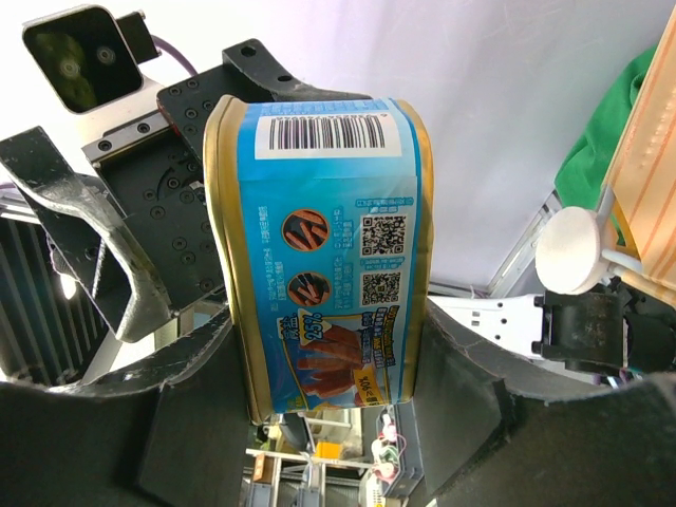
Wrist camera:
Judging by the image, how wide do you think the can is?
2.0 in
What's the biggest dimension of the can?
3.4 in
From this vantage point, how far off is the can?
3.9 in
